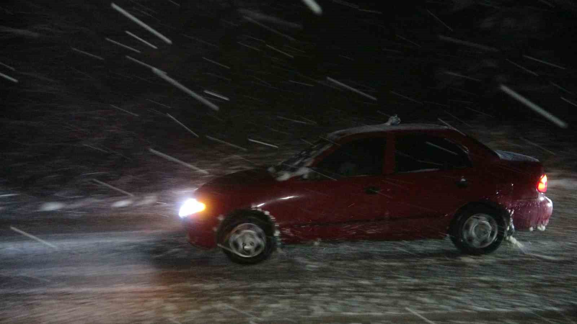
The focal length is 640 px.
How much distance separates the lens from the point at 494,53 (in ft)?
44.0

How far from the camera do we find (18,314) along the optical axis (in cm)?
564

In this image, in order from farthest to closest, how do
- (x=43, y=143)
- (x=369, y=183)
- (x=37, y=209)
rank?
(x=43, y=143) → (x=37, y=209) → (x=369, y=183)

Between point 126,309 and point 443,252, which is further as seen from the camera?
point 443,252

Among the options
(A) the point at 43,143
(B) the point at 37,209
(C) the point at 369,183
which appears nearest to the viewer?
(C) the point at 369,183

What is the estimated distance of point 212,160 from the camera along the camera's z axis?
43.1 feet

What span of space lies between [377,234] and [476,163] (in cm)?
139

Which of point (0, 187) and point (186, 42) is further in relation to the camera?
point (186, 42)

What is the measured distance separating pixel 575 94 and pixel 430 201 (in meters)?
8.39

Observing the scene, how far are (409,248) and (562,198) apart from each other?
12.8 ft

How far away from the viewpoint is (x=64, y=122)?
48.8ft

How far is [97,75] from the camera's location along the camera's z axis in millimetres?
16922

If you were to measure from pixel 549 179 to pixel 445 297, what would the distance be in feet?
21.7

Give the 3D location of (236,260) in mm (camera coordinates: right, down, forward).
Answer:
(-578, 1082, 6996)

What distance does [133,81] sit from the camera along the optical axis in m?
16.8

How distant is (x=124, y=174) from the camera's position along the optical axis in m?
12.3

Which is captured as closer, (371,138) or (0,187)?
(371,138)

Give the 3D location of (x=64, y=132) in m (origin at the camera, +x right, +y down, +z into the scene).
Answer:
(-5.09, -0.68, 14.44)

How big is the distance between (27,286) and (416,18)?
11646mm

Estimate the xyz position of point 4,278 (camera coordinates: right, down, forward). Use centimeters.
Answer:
(-308, 127, 688)

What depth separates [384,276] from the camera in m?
6.45

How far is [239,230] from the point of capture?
23.0ft

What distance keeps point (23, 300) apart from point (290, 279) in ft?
8.45
